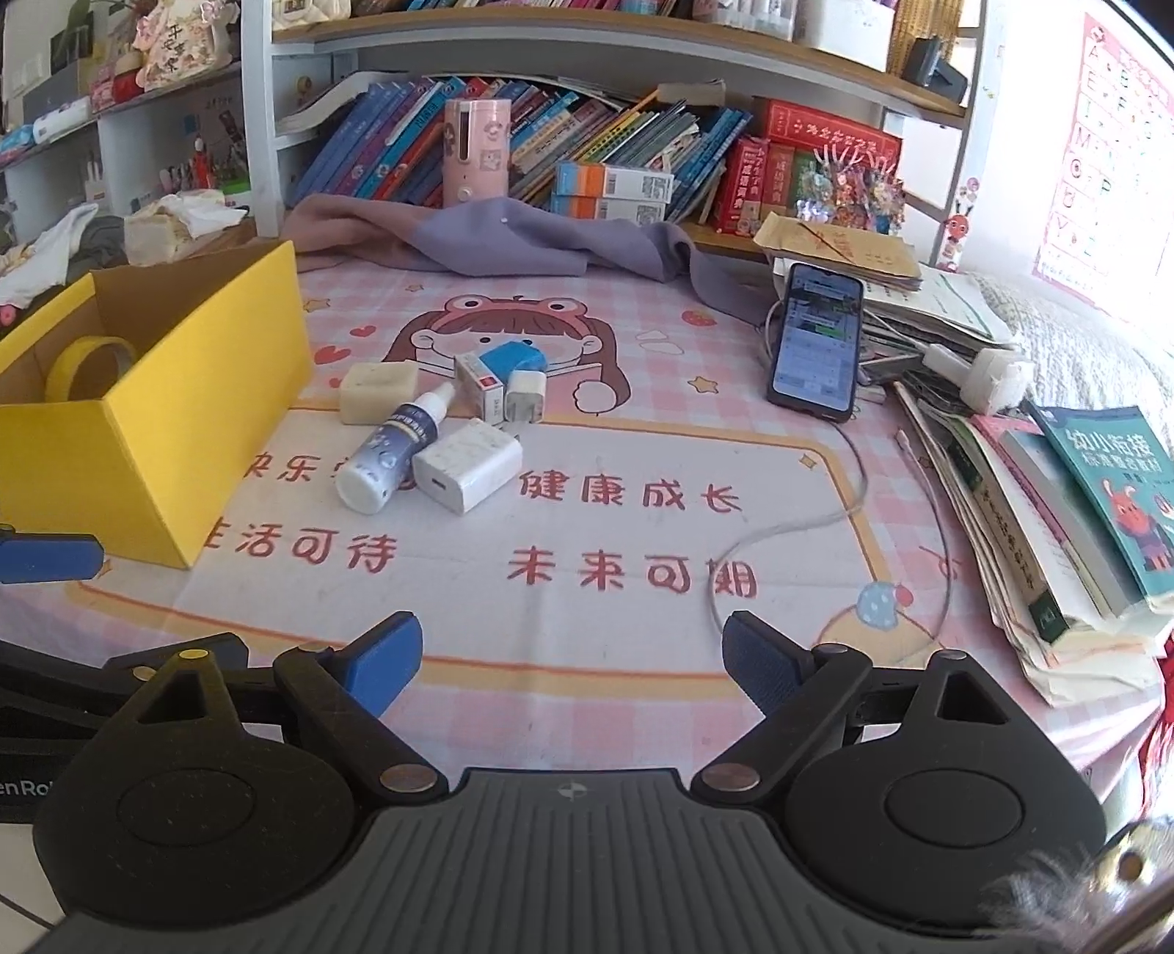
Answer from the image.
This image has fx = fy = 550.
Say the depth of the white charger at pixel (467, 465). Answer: 30.4 centimetres
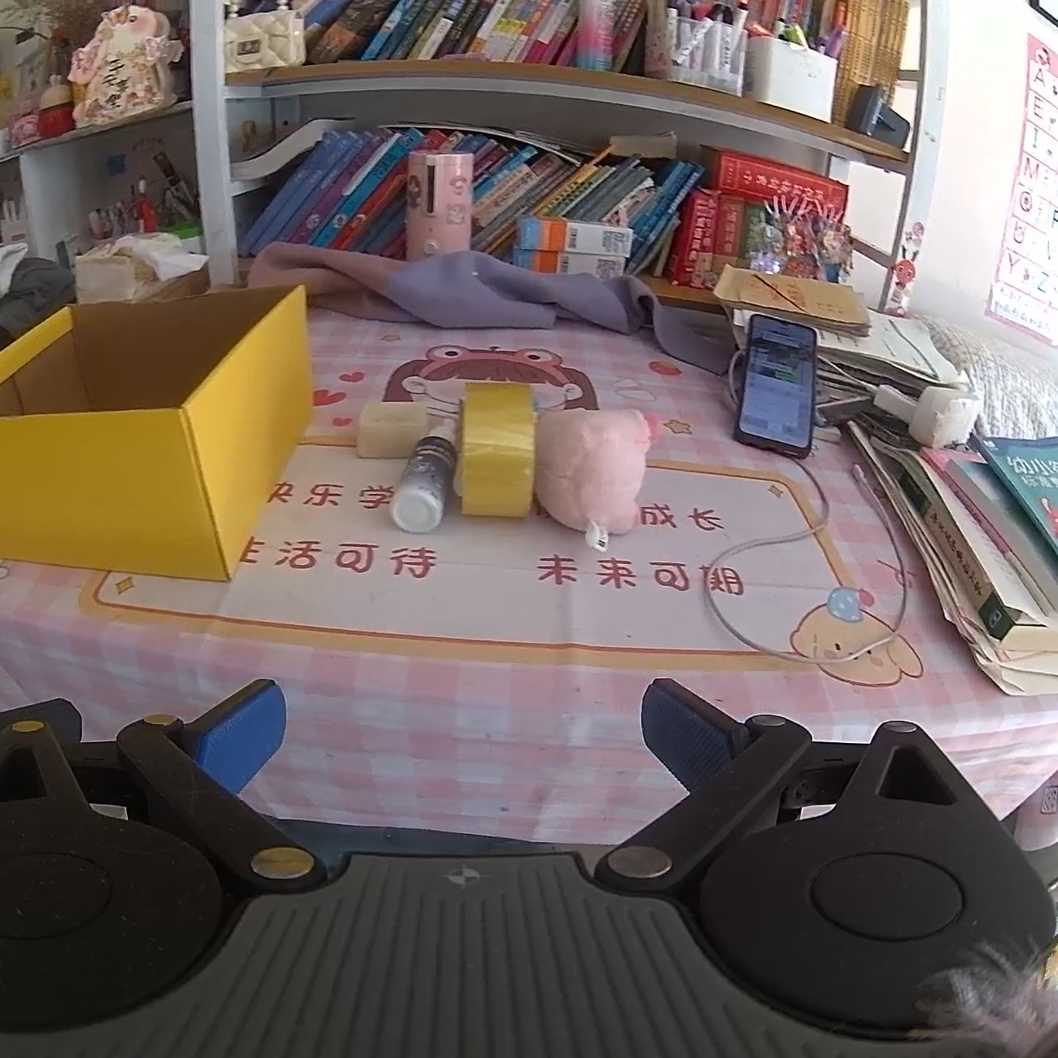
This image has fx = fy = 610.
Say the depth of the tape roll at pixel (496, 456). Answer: 35.9 centimetres
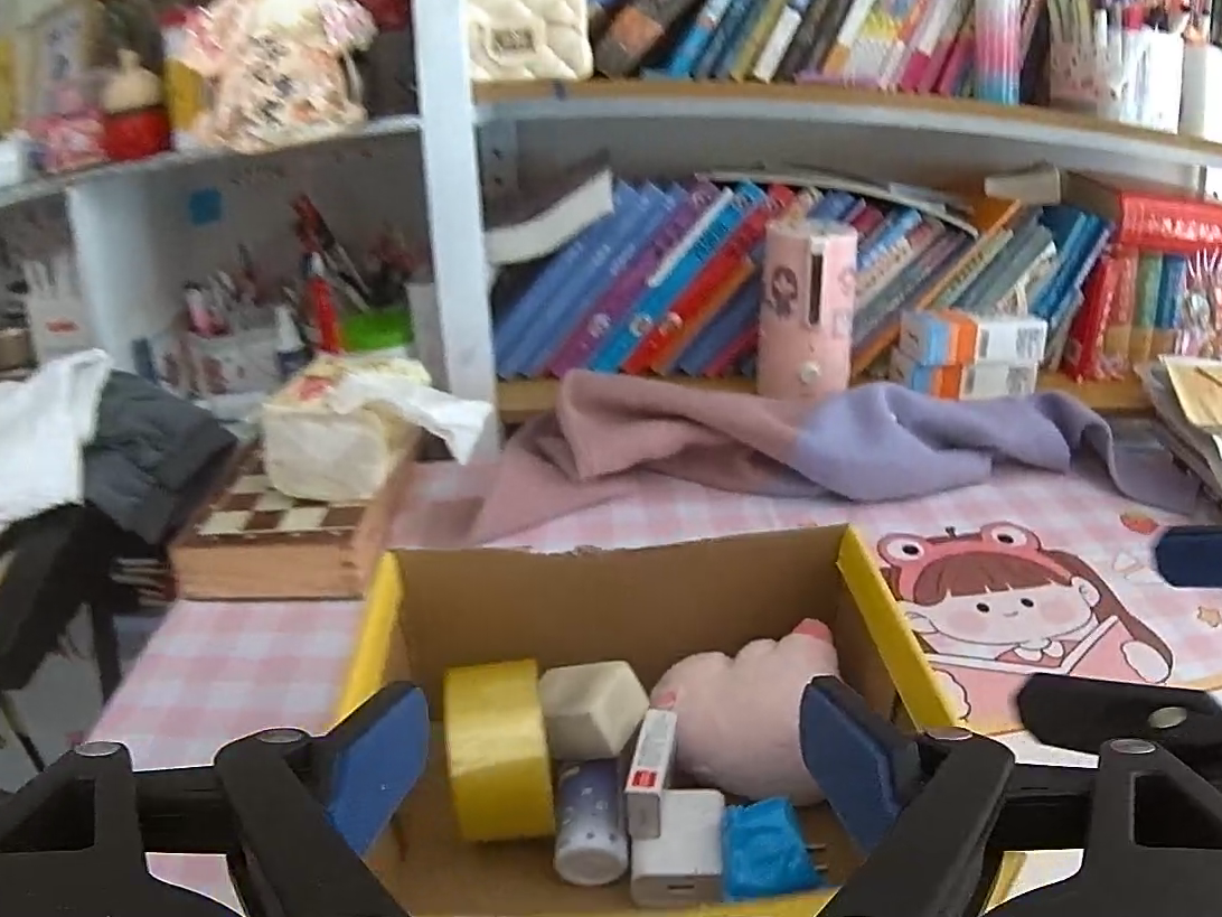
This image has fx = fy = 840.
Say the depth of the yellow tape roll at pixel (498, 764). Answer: 34.2 centimetres
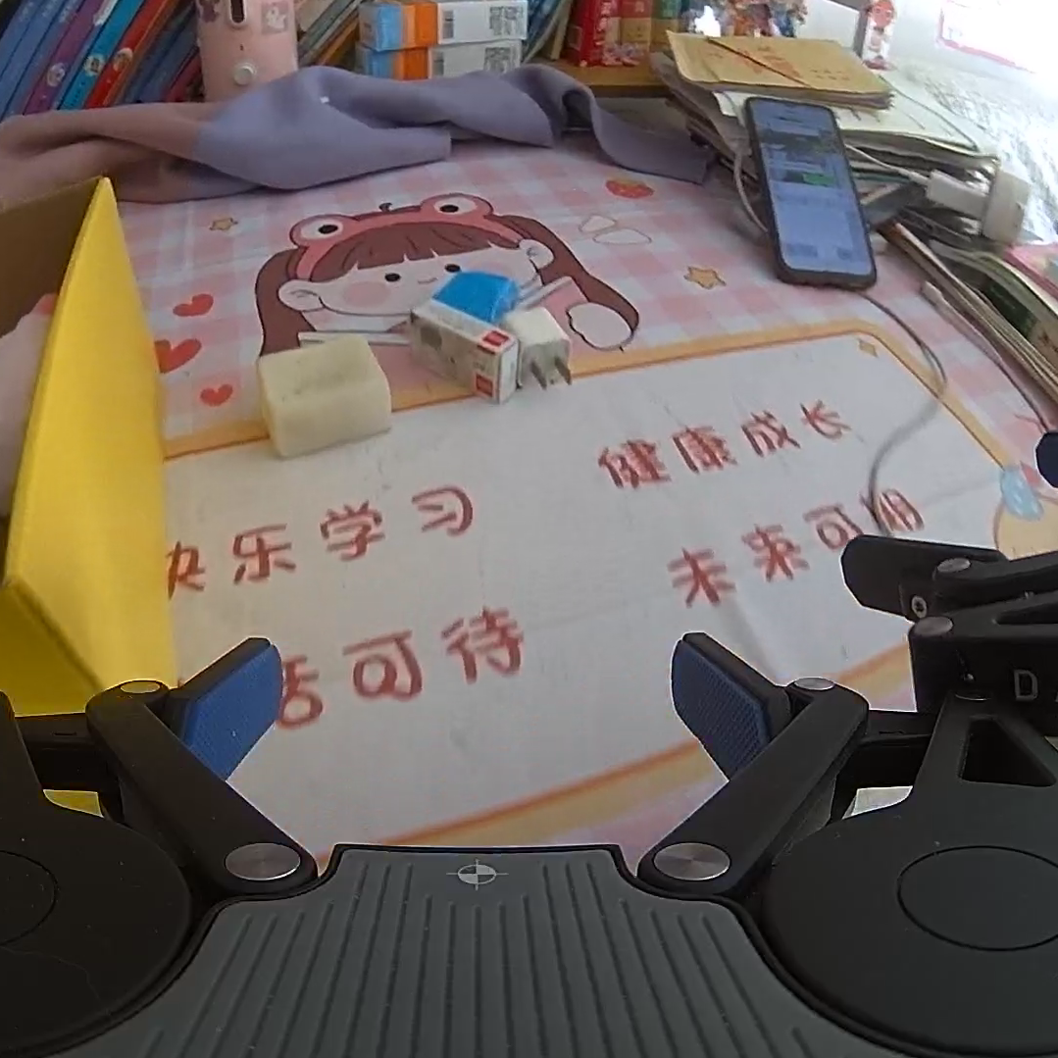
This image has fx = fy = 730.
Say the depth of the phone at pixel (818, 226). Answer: 44.2 centimetres
